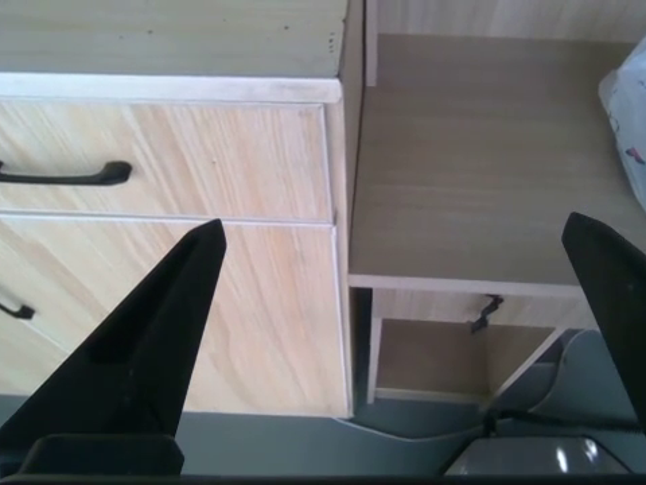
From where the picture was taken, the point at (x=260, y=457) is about 107 cm away.
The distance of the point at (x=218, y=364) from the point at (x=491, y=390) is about 61 cm.
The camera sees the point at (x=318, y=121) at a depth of 31 cm.
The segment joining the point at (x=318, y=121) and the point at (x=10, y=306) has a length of 55 cm.
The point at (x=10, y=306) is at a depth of 62 cm.
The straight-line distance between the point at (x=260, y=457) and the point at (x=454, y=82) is 92 cm.
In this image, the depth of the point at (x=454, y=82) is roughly 69 cm.
